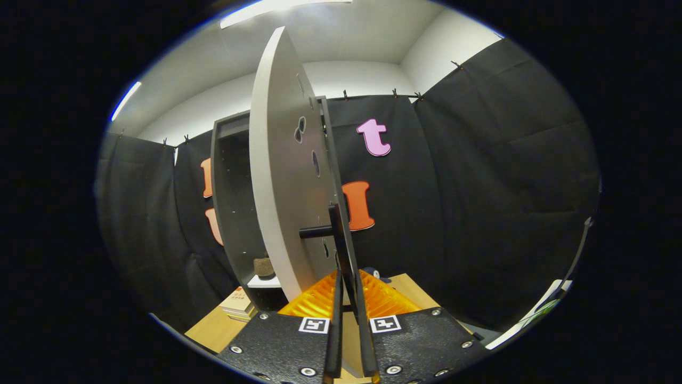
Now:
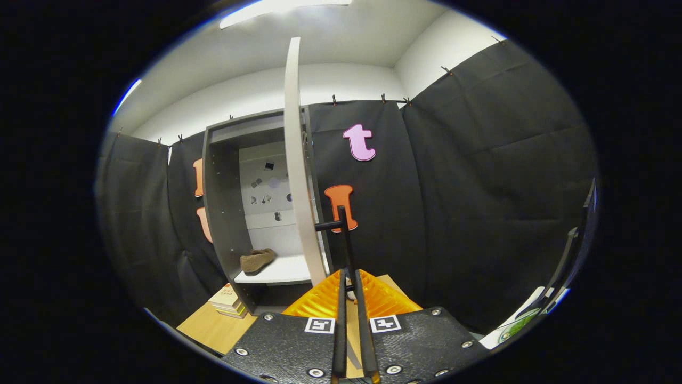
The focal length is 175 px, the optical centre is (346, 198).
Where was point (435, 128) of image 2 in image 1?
[449, 122]
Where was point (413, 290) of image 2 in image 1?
[430, 288]
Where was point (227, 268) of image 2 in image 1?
[239, 271]
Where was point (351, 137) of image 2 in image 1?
[365, 132]
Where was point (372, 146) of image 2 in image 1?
[387, 141]
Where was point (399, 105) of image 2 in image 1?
[411, 100]
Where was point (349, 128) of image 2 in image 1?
[362, 123]
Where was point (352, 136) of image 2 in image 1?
[367, 131]
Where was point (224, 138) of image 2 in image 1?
[234, 133]
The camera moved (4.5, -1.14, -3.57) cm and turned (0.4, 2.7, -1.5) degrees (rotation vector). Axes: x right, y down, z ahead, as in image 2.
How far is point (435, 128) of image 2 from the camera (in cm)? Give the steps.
In image 1: (449, 122)
Lens distortion: too large to triangulate
Depth by eye ~ 84.9 cm
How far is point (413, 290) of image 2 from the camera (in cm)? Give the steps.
In image 1: (430, 288)
Lens distortion: too large to triangulate
Depth by eye ~ 99.0 cm
